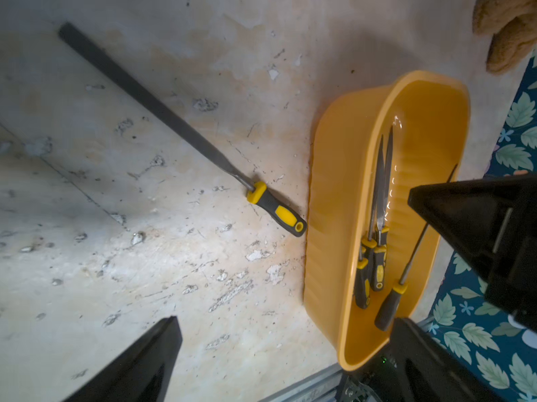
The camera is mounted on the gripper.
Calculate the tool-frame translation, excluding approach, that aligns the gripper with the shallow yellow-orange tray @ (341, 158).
Right by 3.6 centimeters, then up by 4.0 centimeters
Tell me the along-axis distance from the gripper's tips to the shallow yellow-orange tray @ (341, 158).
9.5 centimeters
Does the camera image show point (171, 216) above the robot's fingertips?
Yes
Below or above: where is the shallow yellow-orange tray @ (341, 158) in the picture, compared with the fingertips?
Above
